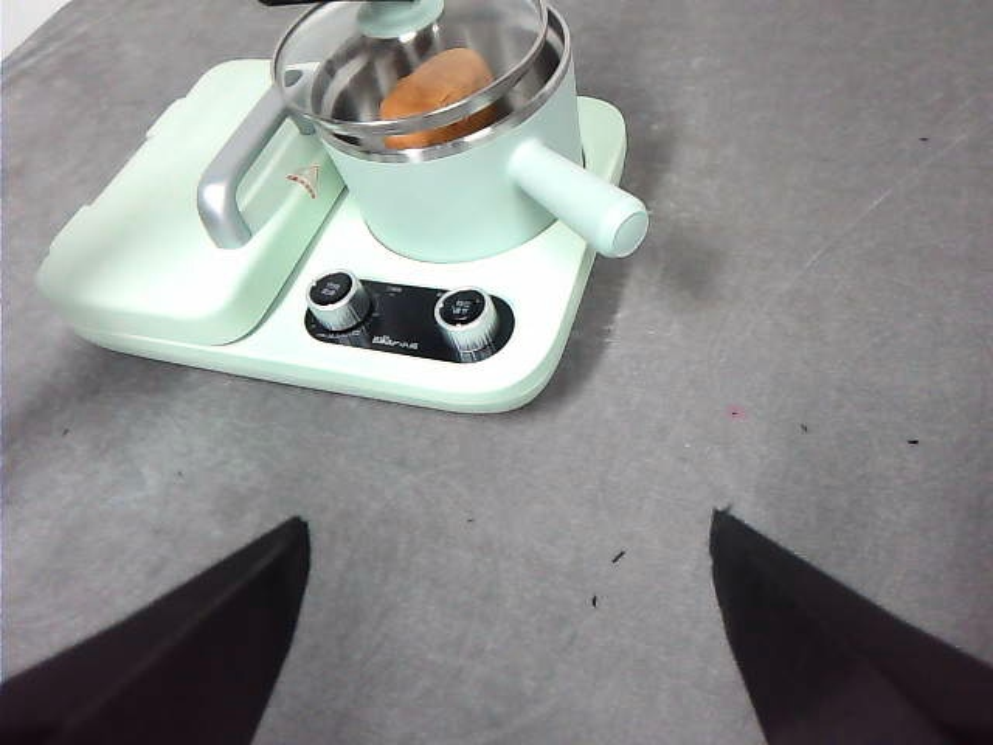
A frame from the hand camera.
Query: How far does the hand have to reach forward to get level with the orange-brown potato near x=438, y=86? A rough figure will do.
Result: 32 centimeters.
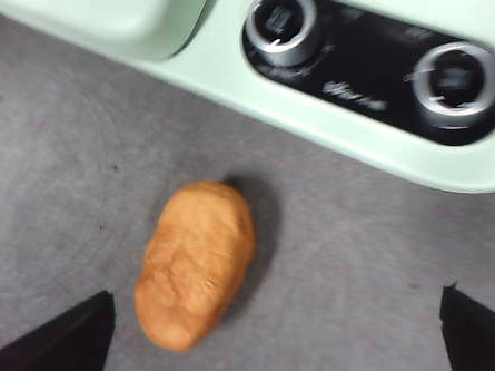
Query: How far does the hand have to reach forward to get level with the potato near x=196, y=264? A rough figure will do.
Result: 13 centimeters.
